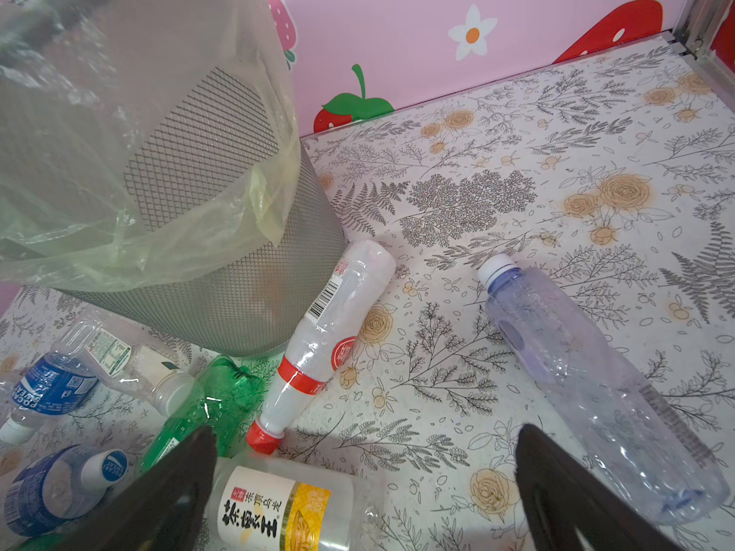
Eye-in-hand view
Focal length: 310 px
Suppose the whitish red-labelled bottle seen at (320, 345) and the Pocari Sweat bottle seen at (657, 463) swapped positions. From the camera's view, which side of the whitish red-labelled bottle seen at (320, 345) would the Pocari Sweat bottle seen at (657, 463) sit on, left or right?
=> left
If a flashlight at the whitish red-labelled bottle seen at (320, 345) were aimed straight at the Pocari Sweat bottle seen at (657, 463), which way across the photo would its beam point, left or right?
=> right
